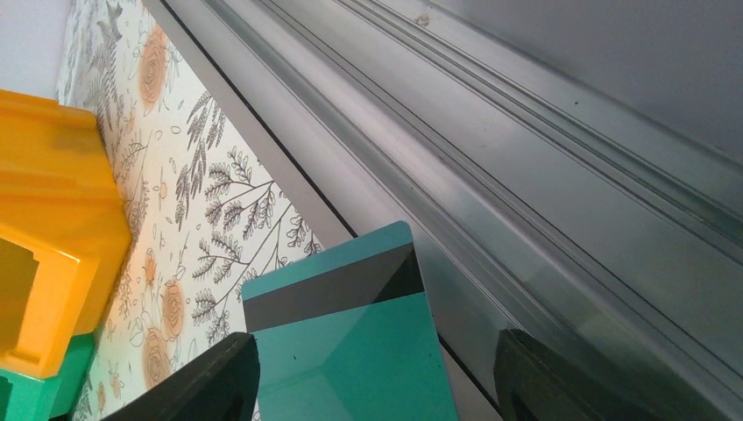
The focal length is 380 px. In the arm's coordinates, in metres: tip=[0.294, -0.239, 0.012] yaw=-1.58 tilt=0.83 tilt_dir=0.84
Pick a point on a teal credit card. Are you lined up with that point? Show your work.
Teal credit card: pixel (339, 320)
Where the gripper would land if it went straight down: (391, 344)
Error right in the image ≈ -0.020 m
Error up in the image ≈ 0.004 m
Image right, in the arm's axes = (cos(yaw), sin(yaw)) = (cos(-1.58), sin(-1.58)) = (-0.009, -1.000)
Image up, in the arm's axes = (-sin(yaw), cos(yaw)) = (1.000, -0.009)
Move = error right × image right + error up × image up = -0.020 × (-0.009, -1.000) + 0.004 × (1.000, -0.009) = (0.004, 0.020) m
Goal = tip + move = (0.294, -0.239) + (0.004, 0.020) = (0.298, -0.219) m
Distance to move = √(0.004² + 0.020²) = 0.02040 m
Lined up (within 0.02 m)? 0.02040 ≥ 0.02, so no
